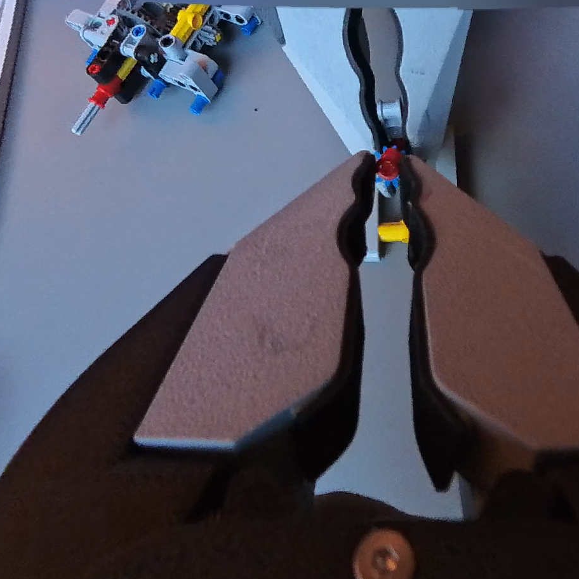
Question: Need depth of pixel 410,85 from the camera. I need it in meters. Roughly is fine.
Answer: About 0.15 m.

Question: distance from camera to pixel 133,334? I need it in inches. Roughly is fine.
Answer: About 3 in.

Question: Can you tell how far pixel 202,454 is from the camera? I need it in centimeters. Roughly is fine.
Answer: About 7 cm.

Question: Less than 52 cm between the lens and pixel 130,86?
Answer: Yes.

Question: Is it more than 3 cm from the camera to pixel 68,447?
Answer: Yes.

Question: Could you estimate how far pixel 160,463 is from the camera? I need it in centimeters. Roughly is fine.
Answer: About 7 cm.

